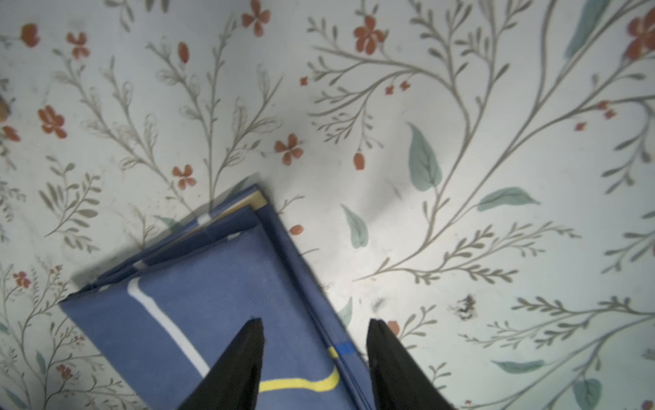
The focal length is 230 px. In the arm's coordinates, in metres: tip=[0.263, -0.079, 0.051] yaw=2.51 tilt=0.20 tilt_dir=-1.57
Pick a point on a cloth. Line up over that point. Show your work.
Cloth: at (162, 312)
Going straight down, the gripper lands at: (329, 269)
Error right in the image ≈ -0.103 m
Error up in the image ≈ -0.030 m
Image right, in the arm's axes = (cos(yaw), sin(yaw)) = (cos(2.51), sin(2.51)) = (-0.807, 0.590)
Image up, in the arm's axes = (-sin(yaw), cos(yaw)) = (-0.590, -0.807)
Move = error right * image right + error up * image up = -0.103 * (-0.807, 0.590) + (-0.030) * (-0.590, -0.807) = (0.101, -0.037) m
Goal = tip + move = (0.263, -0.079) + (0.101, -0.037) = (0.364, -0.116) m
Distance to move = sqrt(0.101^2 + (-0.037)^2) = 0.108 m
Already lined up (within 0.02 m)? 0.108 >= 0.02, so no
